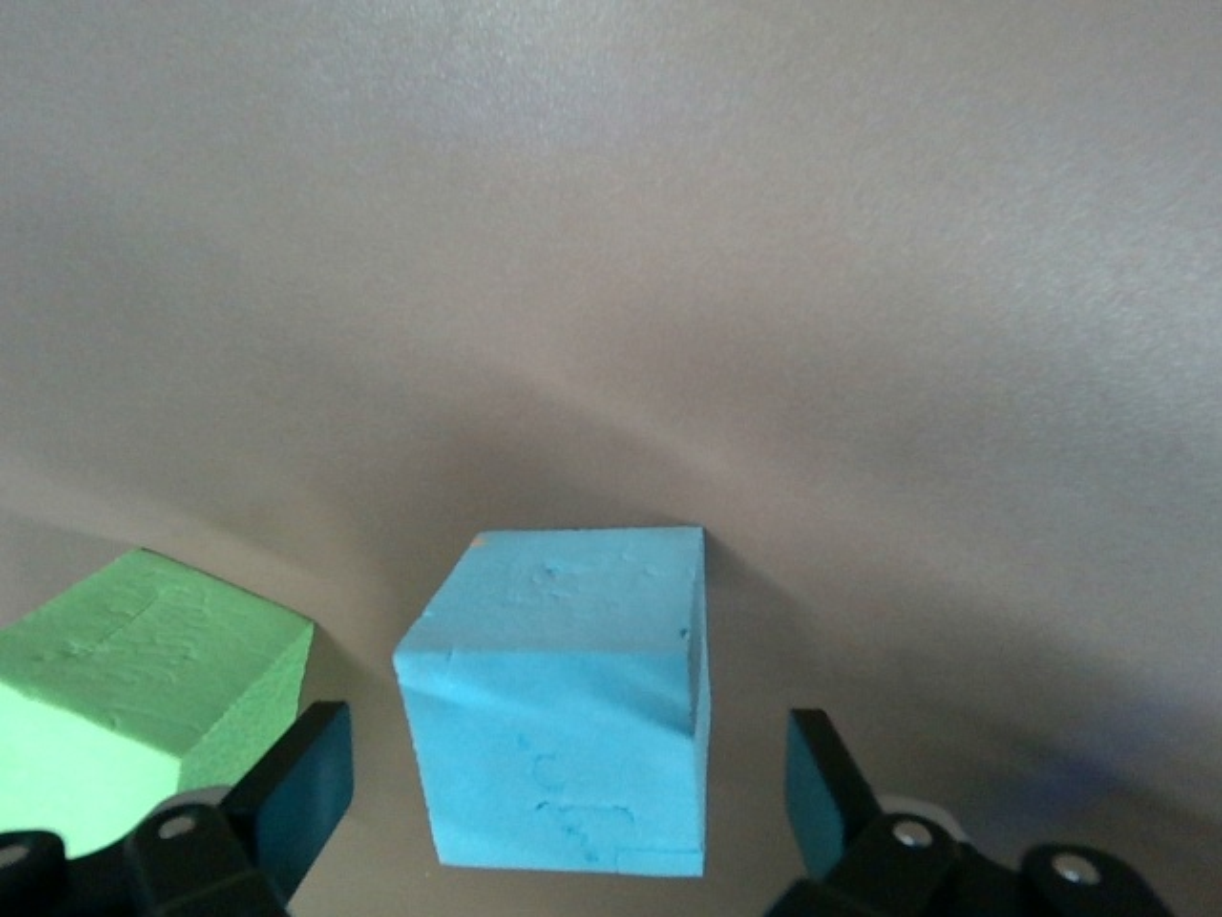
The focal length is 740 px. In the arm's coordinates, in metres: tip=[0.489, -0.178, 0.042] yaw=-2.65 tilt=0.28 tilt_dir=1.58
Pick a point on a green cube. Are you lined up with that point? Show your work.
Green cube: pixel (142, 688)
Spot straight below the gripper: (570, 746)
Offset right in the picture ≈ -0.110 m
Offset up in the picture ≈ 0.003 m
Picture right, in the arm's axes = (cos(yaw), sin(yaw)) = (cos(-2.65), sin(-2.65)) = (-0.882, -0.472)
Picture up, in the arm's axes = (-sin(yaw), cos(yaw)) = (0.472, -0.882)
Move = offset right × picture right + offset up × picture up = -0.110 × (-0.882, -0.472) + 0.003 × (0.472, -0.882) = (0.098, 0.049) m
Goal = tip + move = (0.489, -0.178) + (0.098, 0.049) = (0.587, -0.129) m
Length of the move = √(0.098² + 0.049²) = 0.110 m
Lined up (within 0.02 m)? 0.110 ≥ 0.02, so no
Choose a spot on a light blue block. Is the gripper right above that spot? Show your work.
Light blue block: pixel (566, 719)
Spot straight below the gripper: (570, 746)
Offset right in the picture ≈ 0.002 m
Offset up in the picture ≈ 0.015 m
Picture right, in the arm's axes = (cos(yaw), sin(yaw)) = (cos(-2.65), sin(-2.65)) = (-0.882, -0.472)
Picture up, in the arm's axes = (-sin(yaw), cos(yaw)) = (0.472, -0.882)
Move = offset right × picture right + offset up × picture up = 0.002 × (-0.882, -0.472) + 0.015 × (0.472, -0.882) = (0.005, -0.014) m
Goal = tip + move = (0.489, -0.178) + (0.005, -0.014) = (0.494, -0.192) m
Length of the move = √(0.005² + (-0.014)²) = 0.015 m
Lined up (within 0.02 m)? 0.015 < 0.02, so yes
